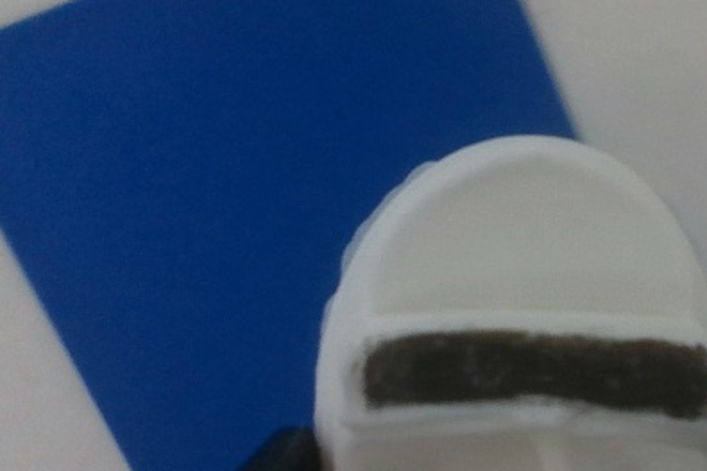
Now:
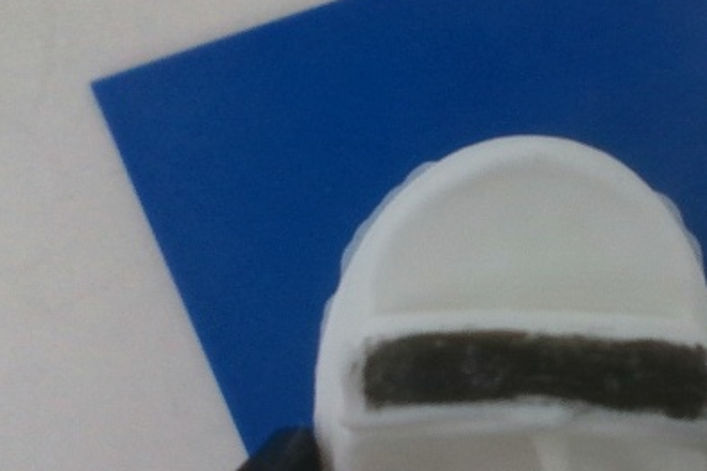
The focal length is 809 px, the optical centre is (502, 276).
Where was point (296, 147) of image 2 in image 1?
[122, 122]
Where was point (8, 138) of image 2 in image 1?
out of view
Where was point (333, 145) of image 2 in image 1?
[159, 118]
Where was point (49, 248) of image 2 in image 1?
out of view
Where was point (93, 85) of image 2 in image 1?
out of view
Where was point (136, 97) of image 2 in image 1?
out of view
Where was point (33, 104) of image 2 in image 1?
out of view
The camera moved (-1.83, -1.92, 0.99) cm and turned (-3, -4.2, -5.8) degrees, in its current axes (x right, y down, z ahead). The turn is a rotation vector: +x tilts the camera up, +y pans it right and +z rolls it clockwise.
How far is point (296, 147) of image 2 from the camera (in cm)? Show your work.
In image 1: (122, 122)
Lens distortion: small
With the camera's turn undone = (122, 122) rotated by (3, 4.2, 5.8) degrees = (207, 49)
Parallax in y = 49 - 147 = -98 px
Pixels from centre = 49 - 276 = -227 px
Depth = (focal length × move down - pixels from centre × move ahead) / parallax = (809 × (-1.92) - (-227) × 0.99) / (-98) = (-1553.28 - (-224.73)) / (-98) = -1328.55 / (-98) = 13.6 cm
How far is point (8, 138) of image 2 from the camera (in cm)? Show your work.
In image 1: out of view, so can't triangulate
Estimated depth ≈ 13.2 cm
